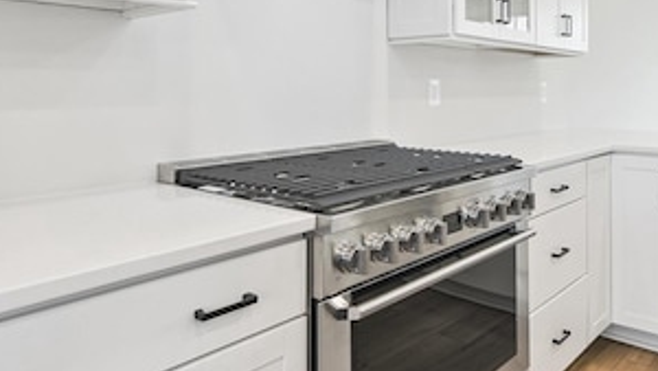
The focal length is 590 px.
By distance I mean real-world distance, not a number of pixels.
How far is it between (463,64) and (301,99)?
1005 millimetres

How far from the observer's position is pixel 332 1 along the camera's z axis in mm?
2073

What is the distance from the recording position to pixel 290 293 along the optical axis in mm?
1205

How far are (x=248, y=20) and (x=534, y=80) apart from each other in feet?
6.38

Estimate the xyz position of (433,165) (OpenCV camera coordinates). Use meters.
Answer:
(0.31, -0.06, 1.70)

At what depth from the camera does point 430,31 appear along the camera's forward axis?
83.1 inches

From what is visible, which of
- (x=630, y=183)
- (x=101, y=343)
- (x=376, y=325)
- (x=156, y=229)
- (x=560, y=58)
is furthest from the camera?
(x=560, y=58)

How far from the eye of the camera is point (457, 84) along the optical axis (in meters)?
2.63

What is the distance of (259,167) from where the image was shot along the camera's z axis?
171cm

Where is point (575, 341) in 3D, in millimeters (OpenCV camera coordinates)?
(1007, 630, 2313)

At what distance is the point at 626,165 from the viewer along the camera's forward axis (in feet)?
8.34

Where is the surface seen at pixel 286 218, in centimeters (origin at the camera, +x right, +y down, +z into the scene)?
(-8, 6, 120)

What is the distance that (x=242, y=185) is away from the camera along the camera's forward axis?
1434 millimetres

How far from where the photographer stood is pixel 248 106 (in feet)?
6.08

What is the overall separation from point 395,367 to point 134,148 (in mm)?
871

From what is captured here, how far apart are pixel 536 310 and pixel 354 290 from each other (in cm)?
101

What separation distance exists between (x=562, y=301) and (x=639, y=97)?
3.08m

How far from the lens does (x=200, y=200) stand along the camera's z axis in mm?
1403

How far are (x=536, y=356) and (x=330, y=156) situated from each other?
3.30ft

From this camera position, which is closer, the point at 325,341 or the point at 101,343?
the point at 101,343

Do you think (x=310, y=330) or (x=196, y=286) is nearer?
(x=196, y=286)

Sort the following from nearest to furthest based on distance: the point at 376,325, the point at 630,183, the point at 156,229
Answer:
the point at 156,229 < the point at 376,325 < the point at 630,183

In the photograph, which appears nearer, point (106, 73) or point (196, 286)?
point (196, 286)
